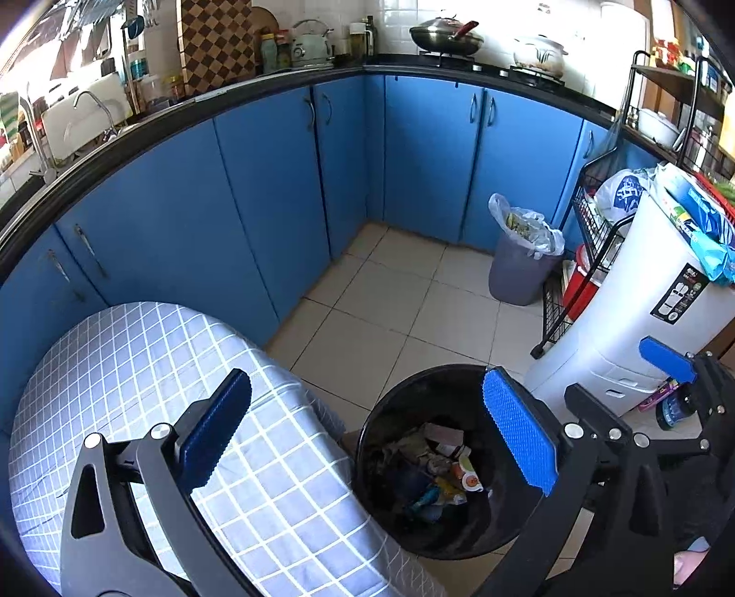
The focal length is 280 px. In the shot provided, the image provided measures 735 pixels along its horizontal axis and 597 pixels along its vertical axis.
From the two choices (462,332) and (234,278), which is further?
(462,332)

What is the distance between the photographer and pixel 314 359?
891 millimetres

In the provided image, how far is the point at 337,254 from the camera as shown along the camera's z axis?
1.152 m

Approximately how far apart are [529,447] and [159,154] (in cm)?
58.2

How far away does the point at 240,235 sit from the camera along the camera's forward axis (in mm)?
636

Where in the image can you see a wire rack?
(586,273)

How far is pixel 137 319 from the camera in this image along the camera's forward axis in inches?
10.29

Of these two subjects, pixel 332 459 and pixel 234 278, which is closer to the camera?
pixel 332 459

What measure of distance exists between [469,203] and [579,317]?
2.162ft

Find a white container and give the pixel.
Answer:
(643, 322)

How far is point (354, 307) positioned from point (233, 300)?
46.4 centimetres

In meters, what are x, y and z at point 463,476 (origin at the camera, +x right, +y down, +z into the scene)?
(0.151, 0.282, 0.361)

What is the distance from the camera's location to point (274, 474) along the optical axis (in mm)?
170

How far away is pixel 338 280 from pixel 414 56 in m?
1.216

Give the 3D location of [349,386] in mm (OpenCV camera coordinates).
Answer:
(-52, 275, 832)

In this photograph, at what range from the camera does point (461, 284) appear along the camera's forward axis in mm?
1106

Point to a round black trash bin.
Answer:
[390, 413]

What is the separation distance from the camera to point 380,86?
847mm

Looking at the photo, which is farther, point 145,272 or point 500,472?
point 145,272

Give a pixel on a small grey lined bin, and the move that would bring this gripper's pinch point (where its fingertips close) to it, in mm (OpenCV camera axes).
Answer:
[519, 267], offset (533, -137, 759)

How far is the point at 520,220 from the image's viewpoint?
2.955ft

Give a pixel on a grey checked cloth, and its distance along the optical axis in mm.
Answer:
[137,368], 220 mm
